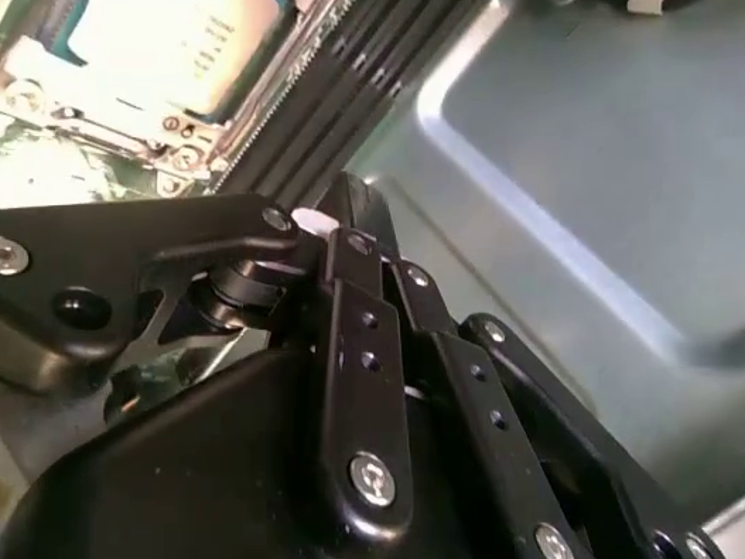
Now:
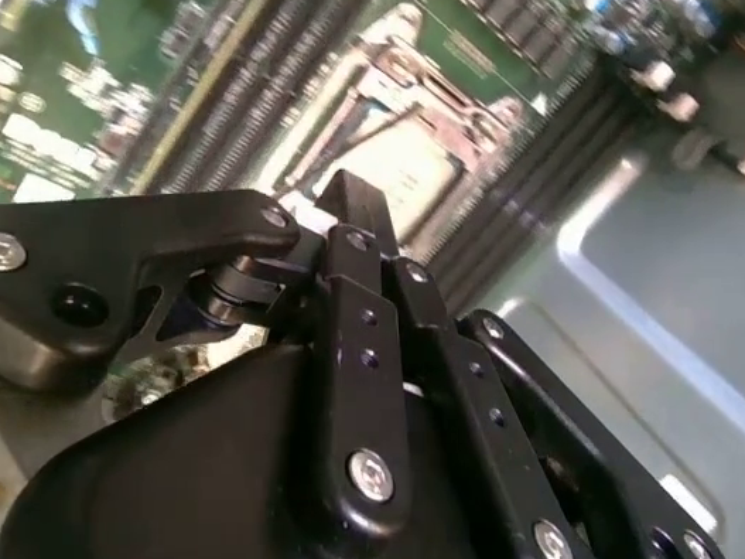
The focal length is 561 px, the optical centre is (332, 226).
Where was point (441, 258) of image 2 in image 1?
[273, 130]
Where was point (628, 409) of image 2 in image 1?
[497, 301]
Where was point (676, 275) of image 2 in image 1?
[551, 139]
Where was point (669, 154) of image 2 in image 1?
out of view
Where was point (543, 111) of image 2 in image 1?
out of view
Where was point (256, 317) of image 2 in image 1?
on the gripper
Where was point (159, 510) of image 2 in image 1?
on the gripper
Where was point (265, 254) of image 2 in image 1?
on the gripper
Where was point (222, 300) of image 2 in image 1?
on the gripper
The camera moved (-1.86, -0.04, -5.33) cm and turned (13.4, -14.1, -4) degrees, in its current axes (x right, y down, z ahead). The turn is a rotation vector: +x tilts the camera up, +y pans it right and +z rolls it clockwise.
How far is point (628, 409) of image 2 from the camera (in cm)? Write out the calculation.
Same point in image 1: (497, 301)
Lens distortion: small
Corrected for the turn = (497, 301) rotated by (-13.4, 14.1, 4) degrees = (669, 479)
Parallax in y = 479 - 409 = 70 px
Pixels from centre = 479 - 226 = 253 px
Depth = (focal length * move down - pixels from centre * move ahead) / parallax = (561 * (-0.04) - 253 * (-5.33)) / 70 = (-22.44 - (-1348.49)) / 70 = 1326.05 / 70 = 18.9 cm
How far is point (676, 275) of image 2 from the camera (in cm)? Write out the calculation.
Same point in image 1: (551, 139)
Lens distortion: small
Corrected for the turn = (551, 139) rotated by (-13.4, 14.1, 4) degrees = (731, 292)
Parallax in x = 731 - 676 = 55 px
Pixels from centre = 731 - 332 = 399 px
Depth = (focal length * move right - pixels from centre * move ahead) / parallax = (561 * (-1.86) - 399 * (-5.33)) / 55 = (-1043.46 - (-2126.67)) / 55 = 1083.21 / 55 = 19.7 cm
